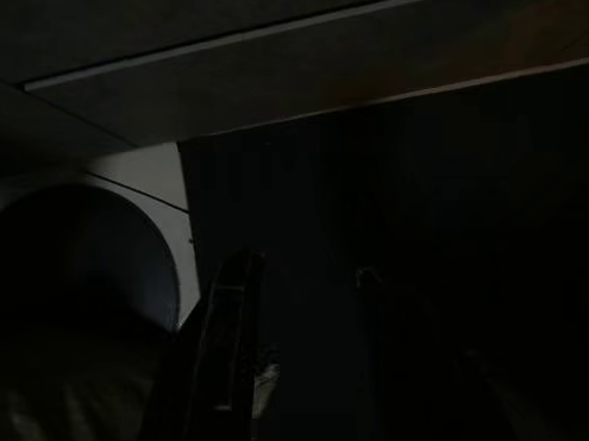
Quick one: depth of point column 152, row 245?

674 mm

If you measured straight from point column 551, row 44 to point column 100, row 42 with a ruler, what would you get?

451 mm

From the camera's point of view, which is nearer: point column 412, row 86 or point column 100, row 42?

point column 100, row 42

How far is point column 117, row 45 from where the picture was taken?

314 mm

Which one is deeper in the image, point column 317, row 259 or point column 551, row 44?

point column 317, row 259

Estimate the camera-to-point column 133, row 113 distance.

458 mm

